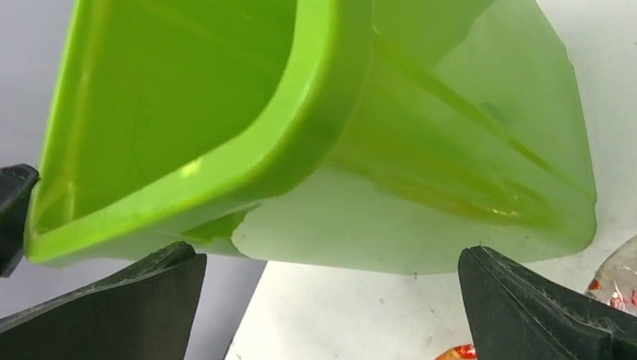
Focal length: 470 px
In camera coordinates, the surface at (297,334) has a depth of 64.9 cm.
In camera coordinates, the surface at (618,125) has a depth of 41.6 cm.
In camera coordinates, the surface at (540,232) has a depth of 31.8 cm.
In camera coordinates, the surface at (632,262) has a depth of 34.4 cm.
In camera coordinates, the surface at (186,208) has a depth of 17.8 cm.
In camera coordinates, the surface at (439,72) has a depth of 18.9 cm.
